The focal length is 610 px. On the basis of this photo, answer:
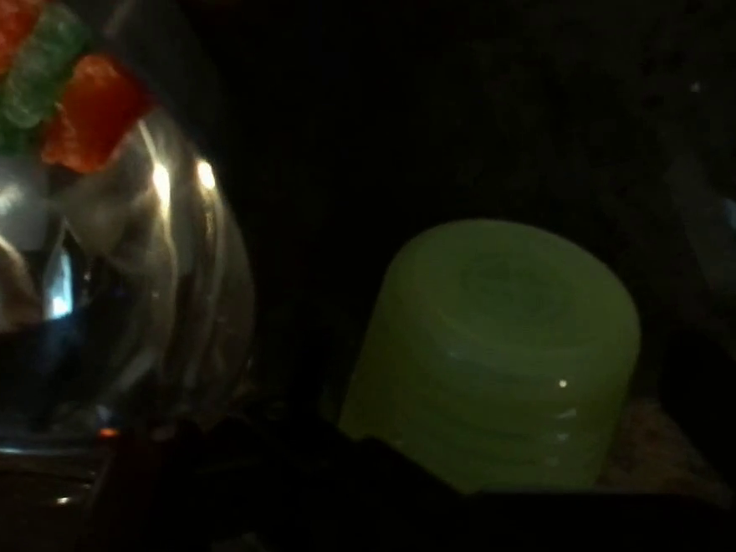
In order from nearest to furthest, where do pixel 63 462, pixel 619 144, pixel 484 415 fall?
pixel 484 415 → pixel 619 144 → pixel 63 462

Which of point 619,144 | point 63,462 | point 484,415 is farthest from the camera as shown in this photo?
point 63,462

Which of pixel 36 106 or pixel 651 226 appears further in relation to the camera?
pixel 651 226

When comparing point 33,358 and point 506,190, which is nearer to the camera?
point 33,358

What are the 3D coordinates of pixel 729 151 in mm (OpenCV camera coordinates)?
(83, -28, 140)

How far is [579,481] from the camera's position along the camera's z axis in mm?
131

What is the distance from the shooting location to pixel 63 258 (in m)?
0.129

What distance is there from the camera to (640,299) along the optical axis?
0.175 metres

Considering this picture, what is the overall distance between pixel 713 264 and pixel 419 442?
9.7cm

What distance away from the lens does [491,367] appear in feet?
0.387

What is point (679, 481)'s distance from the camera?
24.7 cm

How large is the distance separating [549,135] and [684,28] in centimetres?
3.3

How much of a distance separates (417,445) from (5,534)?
0.907ft

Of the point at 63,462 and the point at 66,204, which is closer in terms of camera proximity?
the point at 66,204

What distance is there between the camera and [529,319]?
0.124m

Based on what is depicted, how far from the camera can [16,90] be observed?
0.419 feet

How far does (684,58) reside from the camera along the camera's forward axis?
126 mm

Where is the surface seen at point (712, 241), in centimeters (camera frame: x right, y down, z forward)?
(9.0, -0.9, 15.8)

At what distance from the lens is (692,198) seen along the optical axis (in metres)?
0.150

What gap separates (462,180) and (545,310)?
0.042 metres

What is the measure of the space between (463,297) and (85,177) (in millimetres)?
85

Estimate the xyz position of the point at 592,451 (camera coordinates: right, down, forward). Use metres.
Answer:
(0.048, 0.037, 0.129)

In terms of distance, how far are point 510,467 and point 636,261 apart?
0.074m
